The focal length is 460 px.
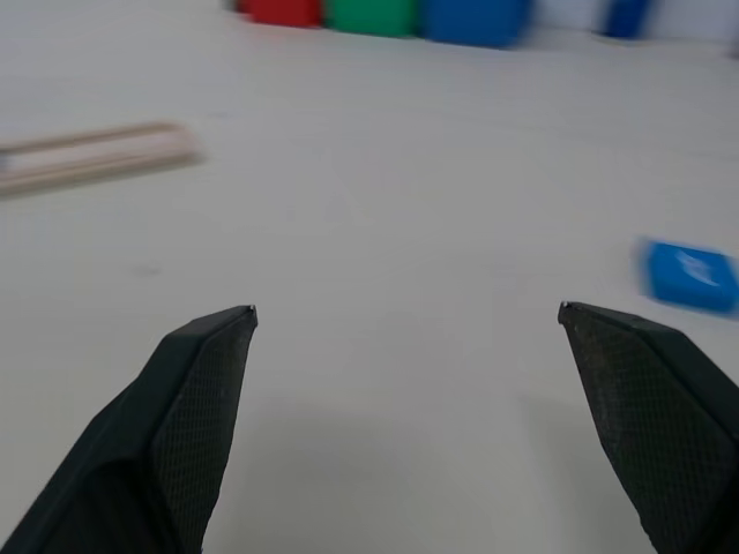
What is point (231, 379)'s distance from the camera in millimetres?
85

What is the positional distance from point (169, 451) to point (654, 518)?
0.241 ft

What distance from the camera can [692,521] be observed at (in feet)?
0.205

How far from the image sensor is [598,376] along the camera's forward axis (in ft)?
0.290

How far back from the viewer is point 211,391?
0.244ft

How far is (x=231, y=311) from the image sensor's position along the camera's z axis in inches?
3.74

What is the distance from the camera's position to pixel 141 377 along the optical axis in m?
0.066

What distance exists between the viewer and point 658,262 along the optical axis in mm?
185

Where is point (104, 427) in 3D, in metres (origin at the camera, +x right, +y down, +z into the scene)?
(-0.034, 0.020, 0.060)

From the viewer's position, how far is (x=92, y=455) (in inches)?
2.24

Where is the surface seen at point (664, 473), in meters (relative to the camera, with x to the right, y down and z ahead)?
(0.046, 0.030, 0.069)

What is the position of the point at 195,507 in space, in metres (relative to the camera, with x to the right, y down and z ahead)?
(-0.025, 0.034, 0.067)

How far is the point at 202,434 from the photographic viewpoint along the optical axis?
70 millimetres
